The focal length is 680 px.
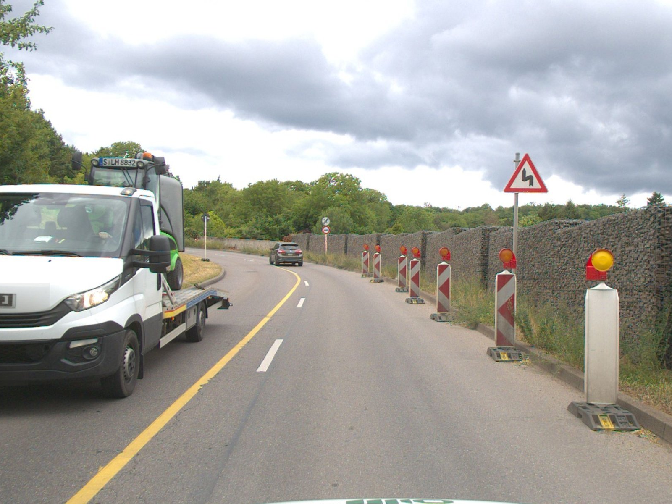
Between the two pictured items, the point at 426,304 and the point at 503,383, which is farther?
the point at 426,304

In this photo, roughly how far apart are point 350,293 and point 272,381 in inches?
582

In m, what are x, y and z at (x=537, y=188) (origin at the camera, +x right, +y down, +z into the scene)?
(3.83, -1.15, 12.72)

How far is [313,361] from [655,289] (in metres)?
4.51

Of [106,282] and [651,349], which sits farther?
[651,349]

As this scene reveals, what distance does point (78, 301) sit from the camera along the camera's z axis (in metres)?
6.89

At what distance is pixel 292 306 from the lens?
17.7 m

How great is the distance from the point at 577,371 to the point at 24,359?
238 inches

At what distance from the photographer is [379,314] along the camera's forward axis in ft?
52.2

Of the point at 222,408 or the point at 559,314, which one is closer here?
the point at 222,408

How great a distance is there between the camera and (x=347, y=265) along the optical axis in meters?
40.0

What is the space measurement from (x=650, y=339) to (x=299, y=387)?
408 centimetres

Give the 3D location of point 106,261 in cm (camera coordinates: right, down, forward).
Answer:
(-247, 9, 739)

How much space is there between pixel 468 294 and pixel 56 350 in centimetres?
1036

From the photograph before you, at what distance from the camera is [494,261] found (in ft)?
57.6

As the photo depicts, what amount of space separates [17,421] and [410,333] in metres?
7.65

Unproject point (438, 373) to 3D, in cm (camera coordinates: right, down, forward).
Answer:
(130, 147, 857)

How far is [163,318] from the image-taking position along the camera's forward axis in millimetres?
8316

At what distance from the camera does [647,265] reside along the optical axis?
8.51 meters

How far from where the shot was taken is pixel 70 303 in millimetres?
6885

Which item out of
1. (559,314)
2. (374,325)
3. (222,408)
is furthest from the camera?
(374,325)

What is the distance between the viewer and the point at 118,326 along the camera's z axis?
7014 mm

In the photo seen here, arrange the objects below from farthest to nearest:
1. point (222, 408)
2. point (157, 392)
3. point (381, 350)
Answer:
point (381, 350)
point (157, 392)
point (222, 408)
